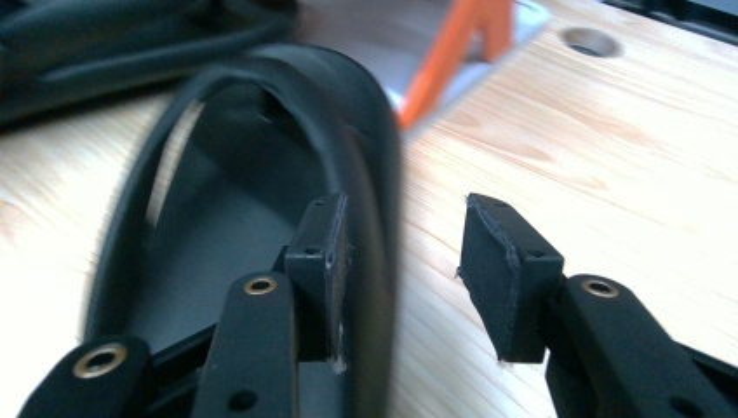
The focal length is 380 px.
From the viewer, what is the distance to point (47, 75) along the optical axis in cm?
20.2

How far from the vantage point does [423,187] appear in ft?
0.70

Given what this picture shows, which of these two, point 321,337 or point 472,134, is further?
point 472,134

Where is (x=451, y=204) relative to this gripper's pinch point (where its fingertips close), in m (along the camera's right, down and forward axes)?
(0.036, -0.009, 0.094)

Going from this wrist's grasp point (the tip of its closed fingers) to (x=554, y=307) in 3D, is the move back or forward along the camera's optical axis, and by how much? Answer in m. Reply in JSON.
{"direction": "back", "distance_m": 0.042}

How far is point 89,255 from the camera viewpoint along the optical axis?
0.581ft

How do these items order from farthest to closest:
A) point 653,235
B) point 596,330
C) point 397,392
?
point 653,235
point 397,392
point 596,330

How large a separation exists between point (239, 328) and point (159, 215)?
0.15 metres

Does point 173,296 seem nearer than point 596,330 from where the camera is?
No

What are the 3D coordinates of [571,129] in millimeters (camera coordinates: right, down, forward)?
(136, -53, 252)

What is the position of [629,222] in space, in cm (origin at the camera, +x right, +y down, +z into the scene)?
(14.3, 0.7, 20.6)

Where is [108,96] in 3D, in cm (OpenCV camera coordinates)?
(-16.9, -7.3, 24.5)

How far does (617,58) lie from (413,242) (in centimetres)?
26.6

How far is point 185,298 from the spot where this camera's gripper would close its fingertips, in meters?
0.10

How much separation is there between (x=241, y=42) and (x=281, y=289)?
0.717ft

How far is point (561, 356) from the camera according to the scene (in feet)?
0.22

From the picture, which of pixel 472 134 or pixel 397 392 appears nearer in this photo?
pixel 397 392

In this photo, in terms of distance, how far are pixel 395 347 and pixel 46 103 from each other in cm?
23.1

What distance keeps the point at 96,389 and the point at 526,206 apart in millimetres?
203

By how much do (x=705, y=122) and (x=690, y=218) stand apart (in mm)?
105

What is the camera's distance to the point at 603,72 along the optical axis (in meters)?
0.30

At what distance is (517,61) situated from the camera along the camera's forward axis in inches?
11.79

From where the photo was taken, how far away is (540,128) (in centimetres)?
25.1

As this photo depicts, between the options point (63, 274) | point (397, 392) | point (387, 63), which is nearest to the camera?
point (397, 392)

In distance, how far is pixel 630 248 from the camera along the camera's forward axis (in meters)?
0.20

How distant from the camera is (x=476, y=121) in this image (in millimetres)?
251

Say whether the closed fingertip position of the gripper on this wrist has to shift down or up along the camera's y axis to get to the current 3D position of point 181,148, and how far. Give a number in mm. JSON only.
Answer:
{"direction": "up", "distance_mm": 38}
